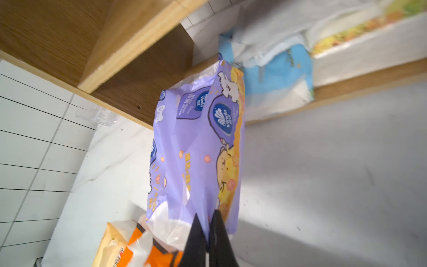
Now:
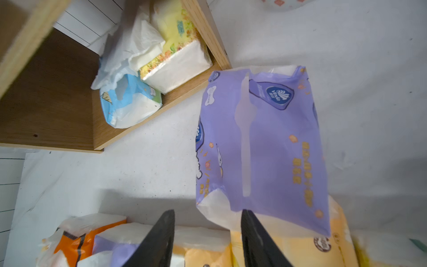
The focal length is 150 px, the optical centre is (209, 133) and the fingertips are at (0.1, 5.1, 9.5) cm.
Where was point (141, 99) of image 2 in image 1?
[298, 86]
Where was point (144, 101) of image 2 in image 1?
[296, 90]
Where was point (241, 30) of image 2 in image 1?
out of view
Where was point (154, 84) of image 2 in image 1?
[317, 70]
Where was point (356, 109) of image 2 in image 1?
out of view
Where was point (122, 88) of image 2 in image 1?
[266, 68]
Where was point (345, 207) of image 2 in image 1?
out of view
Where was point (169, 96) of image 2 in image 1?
[321, 91]
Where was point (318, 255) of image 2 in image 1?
out of view
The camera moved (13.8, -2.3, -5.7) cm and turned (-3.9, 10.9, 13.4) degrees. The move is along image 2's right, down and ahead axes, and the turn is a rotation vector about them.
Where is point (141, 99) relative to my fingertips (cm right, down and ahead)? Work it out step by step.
Same point in image 1: (298, 86)
Lens distortion: small
Corrected for the turn = (298, 86) rotated by (3.9, -10.9, -13.4) degrees = (252, 64)
Shift in x = 252 - 141 = 111 px
Pixels from centre = 252 - 209 = 43 px
Depth = (focal length * move right - pixels from centre * move ahead) / shift = (150 * 13.8 - 43 * (-5.7)) / 111 = (2070 - (-245.1)) / 111 = 2315.1 / 111 = 20.9 cm
Right of the camera: about -9.5 cm
Down from the camera: about -4.4 cm
Offset = (right, down, depth) - fingertips = (-9.5, -4.4, 20.9) - (0.1, 5.1, 9.5) = (-9.6, -9.5, 11.4) cm
Between the fingers? no
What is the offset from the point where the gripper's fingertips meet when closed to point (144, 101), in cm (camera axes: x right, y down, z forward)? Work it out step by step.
Same point in image 1: (296, 90)
Lens distortion: small
Corrected for the turn = (296, 90) rotated by (3.9, -10.9, -13.4) degrees = (251, 68)
Shift in x = 251 - 144 = 107 px
Pixels from centre = 251 - 209 = 42 px
Depth = (focal length * move right - pixels from centre * move ahead) / shift = (150 * 13.8 - 42 * (-5.7)) / 107 = (2070 - (-239.4)) / 107 = 2309.4 / 107 = 21.6 cm
Right of the camera: about -9.3 cm
Down from the camera: about -4.3 cm
Offset = (right, down, depth) - fingertips = (-9.3, -4.3, 21.6) - (0.1, 5.1, 9.5) = (-9.4, -9.4, 12.1) cm
Between the fingers? no
